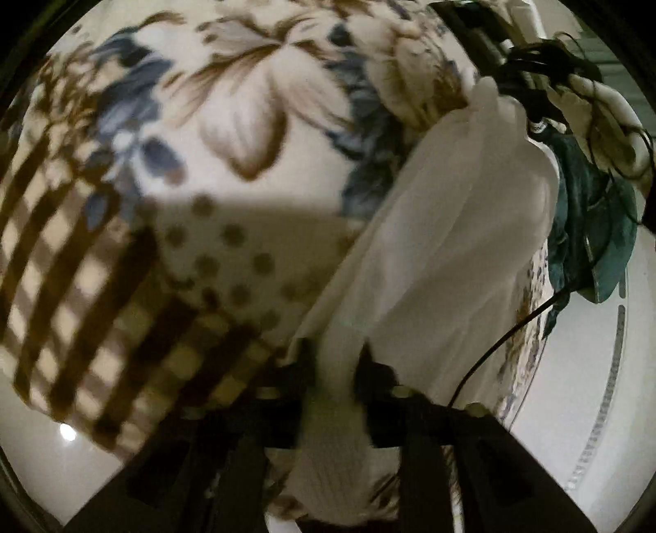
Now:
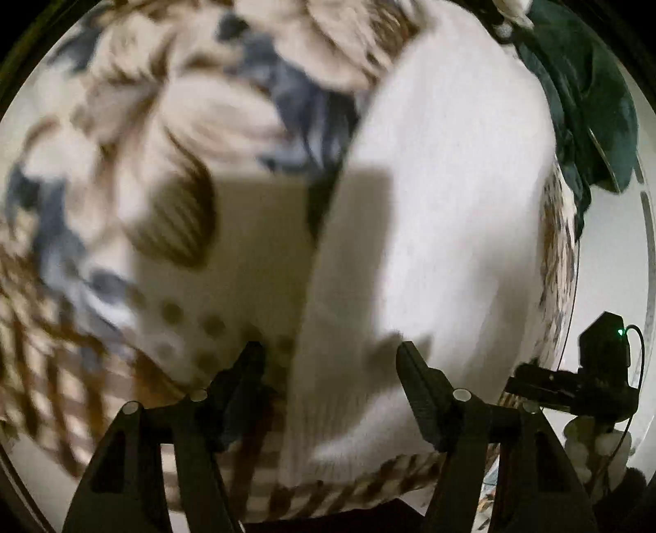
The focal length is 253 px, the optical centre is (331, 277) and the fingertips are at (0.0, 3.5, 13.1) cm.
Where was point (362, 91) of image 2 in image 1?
[411, 126]
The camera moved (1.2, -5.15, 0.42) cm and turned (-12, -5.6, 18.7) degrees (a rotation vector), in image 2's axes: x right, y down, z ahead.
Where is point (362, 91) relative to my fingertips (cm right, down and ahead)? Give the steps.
In image 1: (411, 126)
Lens distortion: too large to triangulate
Depth ≈ 13.0 cm
Right of the camera ≈ 2.0 cm
Down from the camera ≈ -12.0 cm
From the fingertips = (right, down, depth) - fingertips = (2.0, -12.0, 13.0) - (0.0, 3.5, 13.1) = (2.0, -15.5, -0.1) cm
Would the fingertips close on that exact spot? no
